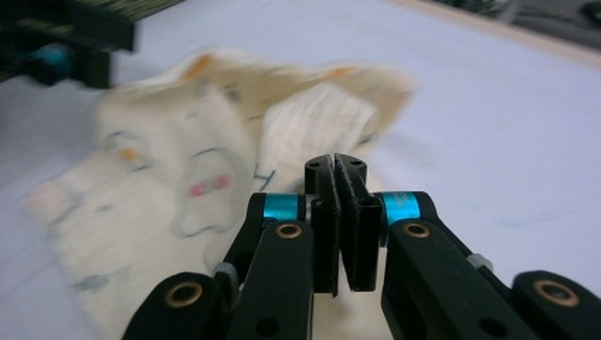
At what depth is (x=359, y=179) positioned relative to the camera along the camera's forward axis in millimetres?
95

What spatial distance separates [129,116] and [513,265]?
0.883ft

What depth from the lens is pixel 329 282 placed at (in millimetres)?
83

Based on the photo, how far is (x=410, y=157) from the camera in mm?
207

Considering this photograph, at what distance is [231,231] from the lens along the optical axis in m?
0.176

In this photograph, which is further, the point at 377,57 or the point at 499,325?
the point at 377,57

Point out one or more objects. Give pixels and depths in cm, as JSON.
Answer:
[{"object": "cloth", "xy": [176, 162], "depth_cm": 20.9}]

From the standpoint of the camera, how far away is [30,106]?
247 mm

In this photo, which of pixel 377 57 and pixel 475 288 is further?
pixel 377 57

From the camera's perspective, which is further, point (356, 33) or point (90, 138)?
point (356, 33)

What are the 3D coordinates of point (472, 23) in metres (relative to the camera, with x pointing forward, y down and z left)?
(0.318, -0.152, -0.180)

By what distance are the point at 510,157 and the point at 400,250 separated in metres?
0.187

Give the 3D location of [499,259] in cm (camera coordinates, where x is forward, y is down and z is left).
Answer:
(16.4, 4.8, -10.7)

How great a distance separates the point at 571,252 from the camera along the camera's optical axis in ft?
0.543

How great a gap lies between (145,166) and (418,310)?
0.196 meters

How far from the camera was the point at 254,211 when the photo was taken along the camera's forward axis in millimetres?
85

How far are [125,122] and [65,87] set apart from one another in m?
0.084

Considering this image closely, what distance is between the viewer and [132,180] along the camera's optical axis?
200 mm
